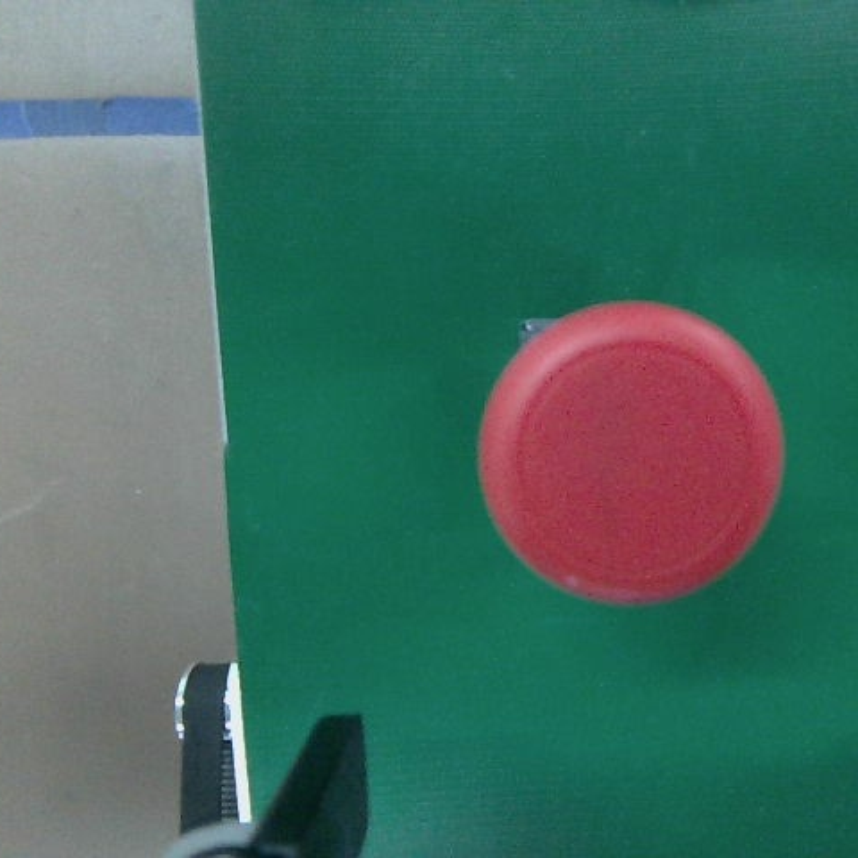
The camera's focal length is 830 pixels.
### Under 3 centimeters from my fingertips to the red button at column 635, row 437?
No.

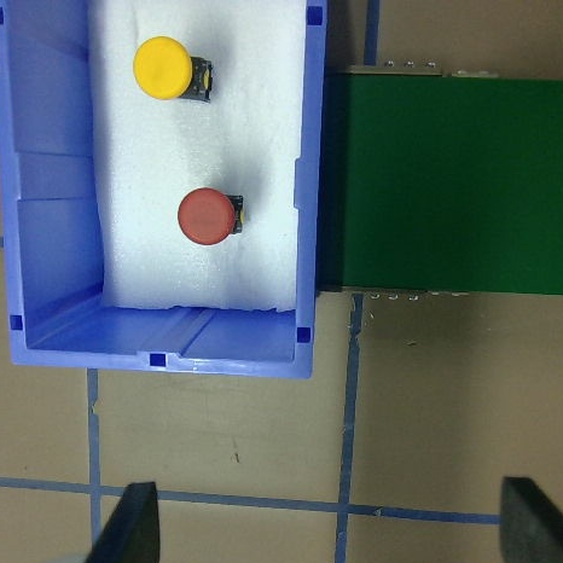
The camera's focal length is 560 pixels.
### Under 40 centimeters from my fingertips to the red button at column 207, row 212?
Yes.

